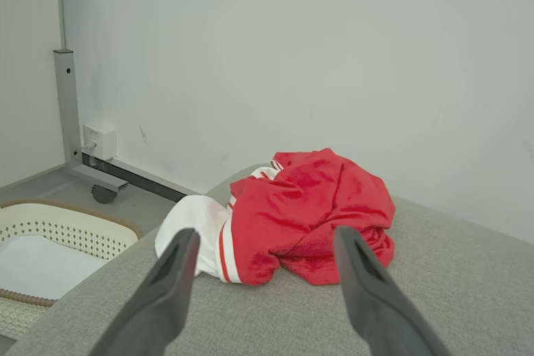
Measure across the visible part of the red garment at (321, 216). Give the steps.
Real size ≈ 15.7 cm
Opposite edges: (231, 215), (393, 217)
Size in pixels = √((393 − 231)² + (217 − 215)²) = 162 px
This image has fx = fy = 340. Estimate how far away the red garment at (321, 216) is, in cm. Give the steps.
Distance from the camera = focal length × real size ÷ size in pixels = 340 × 15.7 ÷ 162 = 33.0 cm
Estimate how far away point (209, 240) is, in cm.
29.8
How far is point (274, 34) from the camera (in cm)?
73.4
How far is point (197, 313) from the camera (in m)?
0.254
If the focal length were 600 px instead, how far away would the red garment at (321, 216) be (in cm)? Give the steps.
Distance from the camera = focal length × real size ÷ size in pixels = 600 × 15.7 ÷ 162 = 58.1 cm
